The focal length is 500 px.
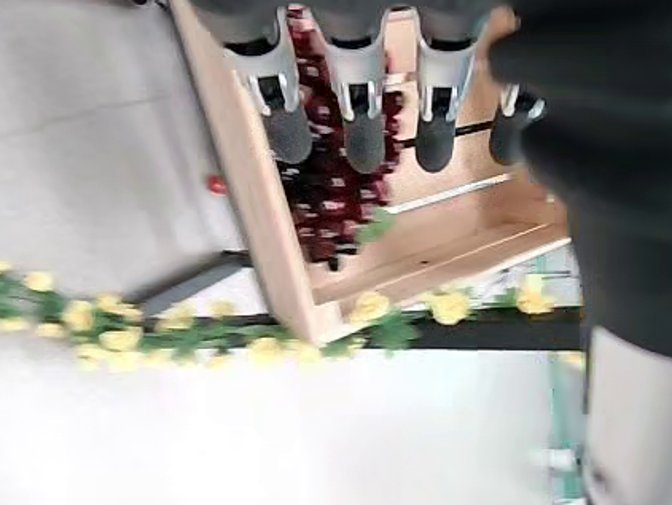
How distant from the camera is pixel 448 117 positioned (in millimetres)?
191

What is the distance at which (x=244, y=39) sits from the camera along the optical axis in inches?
4.86

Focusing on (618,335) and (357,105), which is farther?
(357,105)

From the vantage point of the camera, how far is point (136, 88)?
0.845 meters

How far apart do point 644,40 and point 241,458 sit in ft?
3.133

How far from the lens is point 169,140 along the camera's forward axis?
0.885m

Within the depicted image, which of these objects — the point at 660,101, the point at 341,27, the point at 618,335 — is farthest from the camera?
the point at 341,27

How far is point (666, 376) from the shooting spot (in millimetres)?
72

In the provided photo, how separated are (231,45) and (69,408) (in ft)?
2.127

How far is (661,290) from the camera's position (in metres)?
0.066

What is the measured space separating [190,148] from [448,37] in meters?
0.838

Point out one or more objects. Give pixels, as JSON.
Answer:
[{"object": "crate", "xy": [419, 247]}, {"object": "grapes", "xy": [338, 177]}]

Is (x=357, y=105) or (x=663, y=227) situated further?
(x=357, y=105)

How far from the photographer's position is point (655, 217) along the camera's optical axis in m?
0.060

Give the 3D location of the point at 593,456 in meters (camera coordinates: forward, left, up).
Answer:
(0.097, -0.056, -0.044)

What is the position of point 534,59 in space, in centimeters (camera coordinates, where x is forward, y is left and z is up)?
(6.4, -2.5, 2.5)

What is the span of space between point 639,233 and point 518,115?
0.127 meters

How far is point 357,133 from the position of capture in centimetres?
21.3
